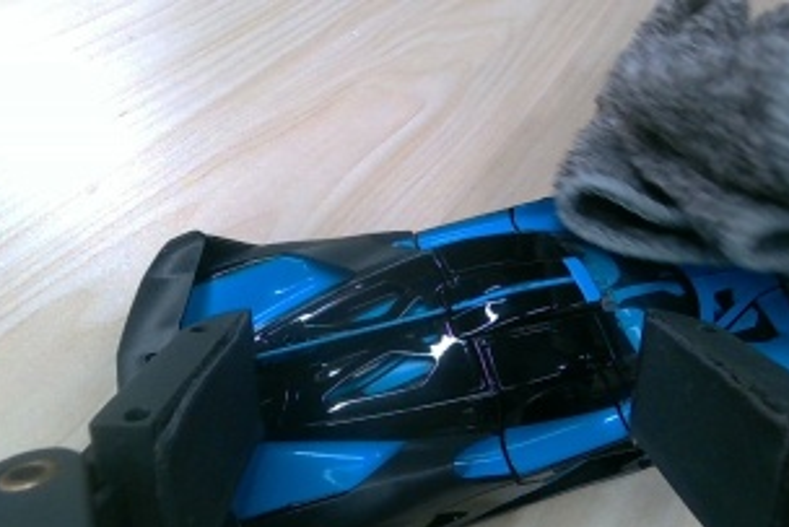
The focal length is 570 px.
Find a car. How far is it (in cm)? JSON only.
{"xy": [447, 336], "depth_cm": 10.6}
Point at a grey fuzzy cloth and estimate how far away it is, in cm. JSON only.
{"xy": [756, 154], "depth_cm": 10.3}
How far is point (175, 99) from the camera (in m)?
0.20
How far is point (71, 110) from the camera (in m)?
0.19
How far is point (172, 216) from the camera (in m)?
0.17
